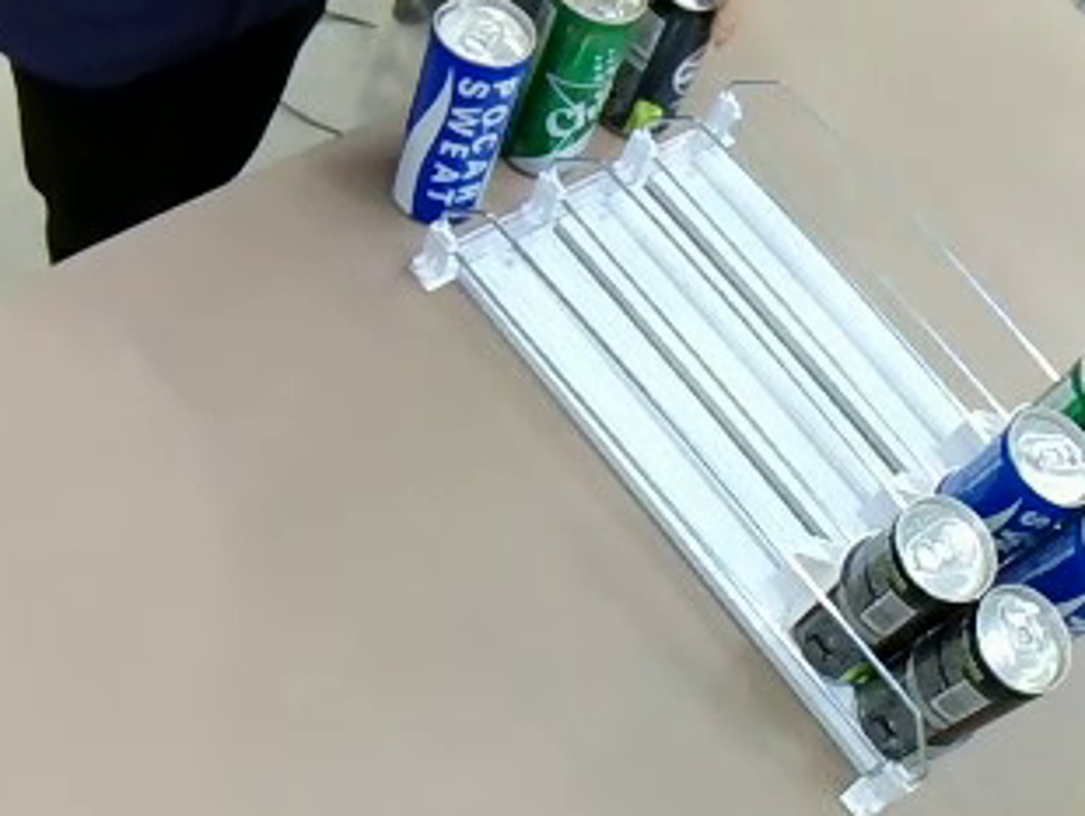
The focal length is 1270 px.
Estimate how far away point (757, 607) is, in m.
0.644
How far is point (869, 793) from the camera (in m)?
0.621
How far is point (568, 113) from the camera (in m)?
0.674
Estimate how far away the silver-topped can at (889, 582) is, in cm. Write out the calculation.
Actual size ≈ 4.9 cm
Opposite edges: (864, 542), (920, 631)
Apparent size = √((920 - 864)² + (631 - 542)²) = 105 px
Distance from the camera = focal length × actual size / apparent size = 1270 × 4.9 / 105 = 59.3 cm
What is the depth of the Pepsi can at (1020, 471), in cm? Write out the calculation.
Actual size ≈ 4.9 cm
Opposite edges: (994, 443), (1065, 521)
Apparent size = √((1065 - 994)² + (521 - 443)²) = 105 px
Distance from the camera = focal length × actual size / apparent size = 1270 × 4.9 / 105 = 59.3 cm
